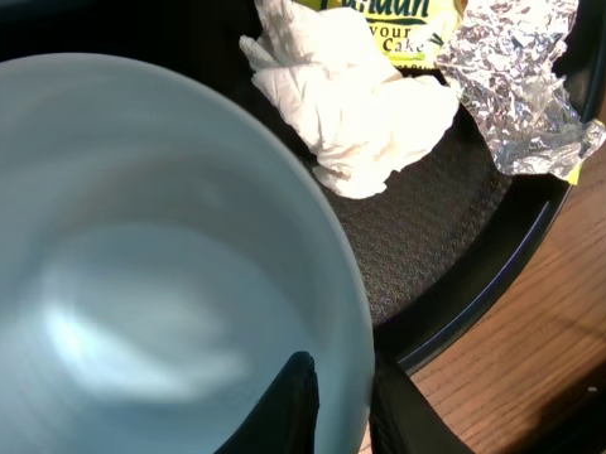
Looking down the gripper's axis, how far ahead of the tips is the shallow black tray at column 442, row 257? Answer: 8.8 centimetres in the pointing direction.
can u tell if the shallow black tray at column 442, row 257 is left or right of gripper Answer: Right, I think.
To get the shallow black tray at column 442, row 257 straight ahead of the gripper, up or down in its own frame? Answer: The gripper should go down.
